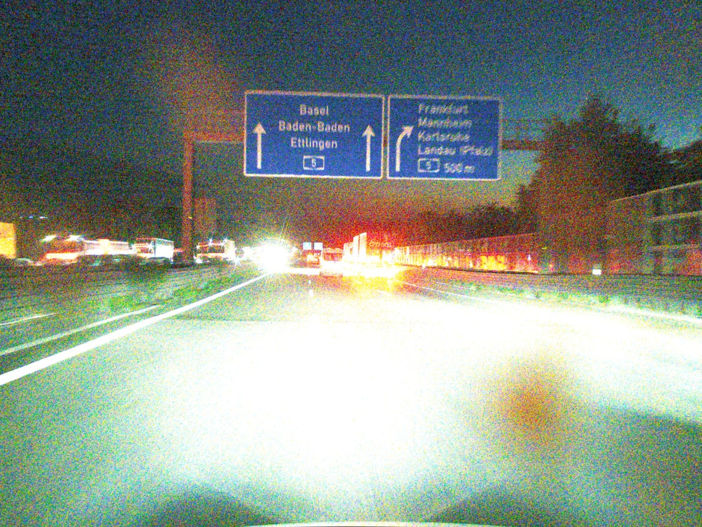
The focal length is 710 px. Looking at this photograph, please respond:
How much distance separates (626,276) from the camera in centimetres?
2562

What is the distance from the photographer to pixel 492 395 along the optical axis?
7.99 metres

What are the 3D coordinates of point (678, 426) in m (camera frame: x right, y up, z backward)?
(3.03, -1.44, -6.59)

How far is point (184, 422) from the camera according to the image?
21.5ft

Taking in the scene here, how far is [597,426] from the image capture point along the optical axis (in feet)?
21.4

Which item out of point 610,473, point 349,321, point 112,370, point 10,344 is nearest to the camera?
point 610,473

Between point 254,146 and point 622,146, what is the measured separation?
1930 cm

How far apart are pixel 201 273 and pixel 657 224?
19754 mm

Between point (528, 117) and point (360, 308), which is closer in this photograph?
point (360, 308)

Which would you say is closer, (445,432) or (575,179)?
(445,432)

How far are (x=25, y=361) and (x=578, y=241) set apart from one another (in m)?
30.3

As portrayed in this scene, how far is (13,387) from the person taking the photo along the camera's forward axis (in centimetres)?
815

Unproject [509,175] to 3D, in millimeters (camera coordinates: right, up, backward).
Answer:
(8123, 4324, -36299)

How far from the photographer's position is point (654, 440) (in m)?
5.95

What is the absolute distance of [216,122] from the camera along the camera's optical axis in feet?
115

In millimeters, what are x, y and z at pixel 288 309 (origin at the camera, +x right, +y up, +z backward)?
(-1864, -1319, -21107)

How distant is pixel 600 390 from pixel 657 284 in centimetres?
1668

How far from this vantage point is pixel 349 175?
35948 mm

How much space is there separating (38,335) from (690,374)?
1067 centimetres

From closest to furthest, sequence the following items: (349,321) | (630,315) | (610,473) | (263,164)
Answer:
(610,473)
(349,321)
(630,315)
(263,164)

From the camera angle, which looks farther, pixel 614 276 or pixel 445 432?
pixel 614 276

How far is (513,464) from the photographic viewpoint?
5.27 metres

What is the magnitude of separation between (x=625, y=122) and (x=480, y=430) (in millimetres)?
39605
